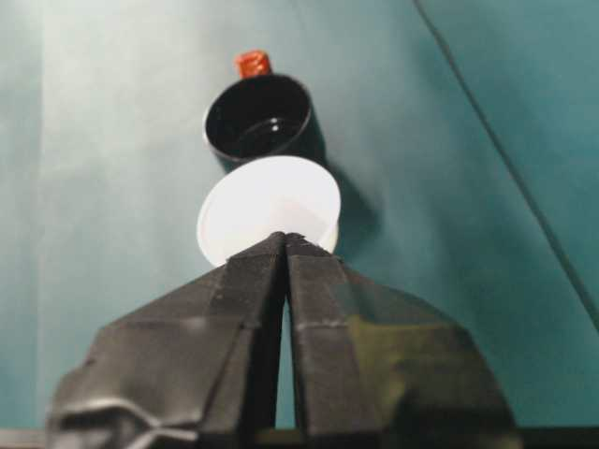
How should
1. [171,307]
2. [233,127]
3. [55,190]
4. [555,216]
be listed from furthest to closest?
[55,190]
[233,127]
[555,216]
[171,307]

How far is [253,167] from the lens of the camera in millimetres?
341

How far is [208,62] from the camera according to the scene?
50.2 cm

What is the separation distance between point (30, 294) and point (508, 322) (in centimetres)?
32.5

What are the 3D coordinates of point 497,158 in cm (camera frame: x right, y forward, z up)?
(12.3, 38.6, 6.2)

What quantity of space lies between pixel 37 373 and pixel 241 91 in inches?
9.05

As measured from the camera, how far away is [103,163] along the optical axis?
46.8cm

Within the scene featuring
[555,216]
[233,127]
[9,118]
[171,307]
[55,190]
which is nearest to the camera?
[171,307]

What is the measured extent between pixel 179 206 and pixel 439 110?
0.200 m

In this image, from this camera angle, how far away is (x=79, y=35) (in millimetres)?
567

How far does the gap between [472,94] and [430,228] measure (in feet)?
0.383

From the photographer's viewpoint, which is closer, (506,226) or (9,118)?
(506,226)

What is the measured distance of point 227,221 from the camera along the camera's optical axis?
34.8cm

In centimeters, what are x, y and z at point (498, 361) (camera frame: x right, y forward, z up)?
(10.2, 31.9, -6.0)

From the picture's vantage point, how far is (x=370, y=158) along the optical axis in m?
0.410

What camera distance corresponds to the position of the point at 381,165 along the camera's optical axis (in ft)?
1.328

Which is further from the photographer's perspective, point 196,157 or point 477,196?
point 196,157

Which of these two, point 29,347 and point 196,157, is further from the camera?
point 196,157

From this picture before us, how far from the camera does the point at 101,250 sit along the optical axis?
0.423 m

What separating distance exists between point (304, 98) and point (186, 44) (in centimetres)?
20.1

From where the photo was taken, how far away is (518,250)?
13.77 inches

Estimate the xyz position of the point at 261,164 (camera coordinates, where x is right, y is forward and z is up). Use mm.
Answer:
(-28, 338, 51)

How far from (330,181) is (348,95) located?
0.157m
